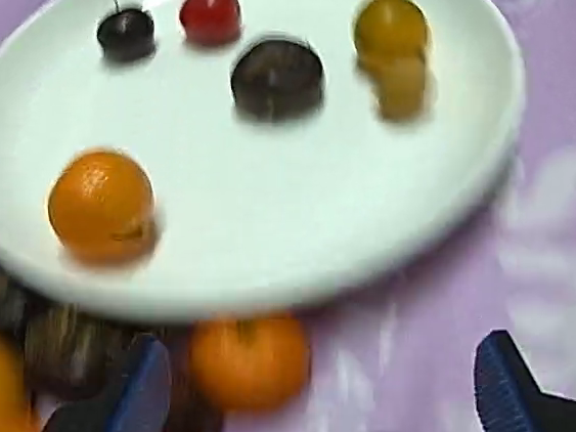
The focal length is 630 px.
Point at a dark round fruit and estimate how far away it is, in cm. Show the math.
Location: (276, 76)
Edge pixels: (230, 80), (323, 80)
Apparent size = 323 - 230 = 93 px
Actual size ≈ 4.1 cm
Distance from the camera = focal length · actual size / apparent size = 630 · 4.1 / 93 = 27.8 cm
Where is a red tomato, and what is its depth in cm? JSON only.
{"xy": [210, 14], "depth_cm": 30.8}
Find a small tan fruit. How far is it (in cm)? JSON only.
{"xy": [402, 86], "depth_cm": 27.3}
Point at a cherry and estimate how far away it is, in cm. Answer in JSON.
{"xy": [126, 32], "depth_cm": 30.7}
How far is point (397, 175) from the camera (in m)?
0.253
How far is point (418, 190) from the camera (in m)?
0.241
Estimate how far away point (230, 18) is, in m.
0.312
